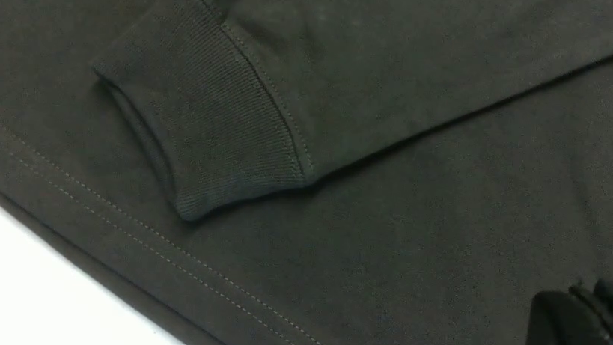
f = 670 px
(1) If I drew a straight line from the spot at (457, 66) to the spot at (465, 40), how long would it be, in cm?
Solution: 1.2 centimetres.
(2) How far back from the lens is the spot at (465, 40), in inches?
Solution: 11.3 inches.
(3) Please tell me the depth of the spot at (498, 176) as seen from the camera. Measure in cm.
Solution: 27.9 centimetres.
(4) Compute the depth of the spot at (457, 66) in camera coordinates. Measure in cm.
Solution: 28.4 centimetres.
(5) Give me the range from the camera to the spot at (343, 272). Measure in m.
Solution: 0.276 metres.
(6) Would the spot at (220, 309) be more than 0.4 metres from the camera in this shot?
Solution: No.
